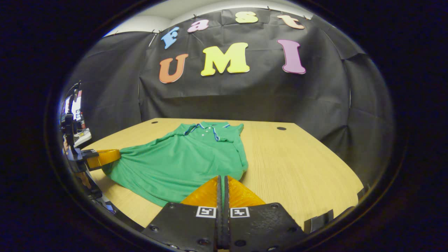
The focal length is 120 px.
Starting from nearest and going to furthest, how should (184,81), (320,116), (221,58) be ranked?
(320,116)
(221,58)
(184,81)

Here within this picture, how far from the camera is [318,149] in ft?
1.064

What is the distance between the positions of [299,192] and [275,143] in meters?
0.260

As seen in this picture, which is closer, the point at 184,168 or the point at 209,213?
the point at 209,213

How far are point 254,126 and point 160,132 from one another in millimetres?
524

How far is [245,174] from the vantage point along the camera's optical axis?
25.2 centimetres

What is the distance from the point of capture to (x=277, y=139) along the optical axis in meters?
0.442

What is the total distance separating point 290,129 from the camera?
0.563 metres

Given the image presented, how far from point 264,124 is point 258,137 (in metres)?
0.222

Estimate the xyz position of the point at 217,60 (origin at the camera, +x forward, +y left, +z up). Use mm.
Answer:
(657, 52, 559)

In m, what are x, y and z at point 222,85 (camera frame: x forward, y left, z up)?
(0.699, 0.020, 0.330)

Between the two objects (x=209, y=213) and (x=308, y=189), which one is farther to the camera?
(x=308, y=189)

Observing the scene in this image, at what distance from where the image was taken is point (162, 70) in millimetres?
772

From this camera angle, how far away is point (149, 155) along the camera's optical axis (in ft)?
1.003

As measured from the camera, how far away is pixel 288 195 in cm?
16.8

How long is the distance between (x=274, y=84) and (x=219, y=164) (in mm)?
615

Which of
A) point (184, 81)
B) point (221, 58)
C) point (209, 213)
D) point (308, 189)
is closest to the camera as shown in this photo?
point (209, 213)

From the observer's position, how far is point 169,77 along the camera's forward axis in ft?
2.546

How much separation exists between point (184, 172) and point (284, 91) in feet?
2.331

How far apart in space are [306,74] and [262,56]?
323 mm

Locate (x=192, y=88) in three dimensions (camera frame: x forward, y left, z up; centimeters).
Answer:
(75.7, 24.1, 34.9)

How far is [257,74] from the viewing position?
0.606 metres

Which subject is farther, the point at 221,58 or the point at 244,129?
the point at 221,58
